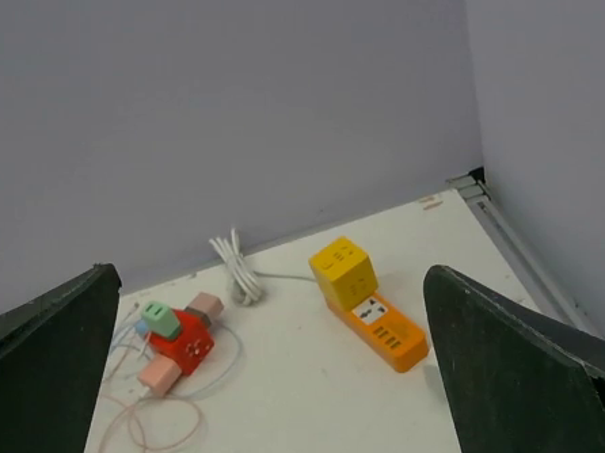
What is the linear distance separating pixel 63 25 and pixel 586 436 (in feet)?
2.45

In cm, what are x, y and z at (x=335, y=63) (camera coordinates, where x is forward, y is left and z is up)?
(75.2, -4.6, 23.1)

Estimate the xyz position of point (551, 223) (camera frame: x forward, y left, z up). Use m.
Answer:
(0.693, -0.316, 0.005)

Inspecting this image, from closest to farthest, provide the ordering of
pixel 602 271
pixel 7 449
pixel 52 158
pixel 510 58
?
pixel 7 449
pixel 602 271
pixel 510 58
pixel 52 158

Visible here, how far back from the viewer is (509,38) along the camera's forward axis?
63.7 cm

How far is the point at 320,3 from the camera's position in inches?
27.62

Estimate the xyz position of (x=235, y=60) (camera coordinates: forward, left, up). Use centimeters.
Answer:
(72.7, 9.3, 22.9)

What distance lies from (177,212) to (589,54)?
60.6 centimetres

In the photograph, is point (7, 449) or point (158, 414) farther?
point (158, 414)

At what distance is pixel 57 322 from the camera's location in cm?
10.8

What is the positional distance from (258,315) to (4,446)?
0.68 meters

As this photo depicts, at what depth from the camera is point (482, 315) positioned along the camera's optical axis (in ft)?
0.37

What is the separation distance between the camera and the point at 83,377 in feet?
0.40

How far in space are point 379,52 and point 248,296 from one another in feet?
1.29

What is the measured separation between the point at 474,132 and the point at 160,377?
59.2cm

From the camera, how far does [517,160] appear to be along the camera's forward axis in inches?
29.03

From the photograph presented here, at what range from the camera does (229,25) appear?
0.70 meters

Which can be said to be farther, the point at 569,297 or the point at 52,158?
the point at 52,158

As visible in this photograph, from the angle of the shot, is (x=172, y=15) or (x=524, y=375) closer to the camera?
(x=524, y=375)

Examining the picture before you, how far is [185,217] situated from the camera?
2.836ft

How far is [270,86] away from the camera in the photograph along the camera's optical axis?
2.486 feet

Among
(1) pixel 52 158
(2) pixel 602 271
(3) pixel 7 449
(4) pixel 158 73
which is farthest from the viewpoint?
(1) pixel 52 158

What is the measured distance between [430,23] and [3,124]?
0.62 m
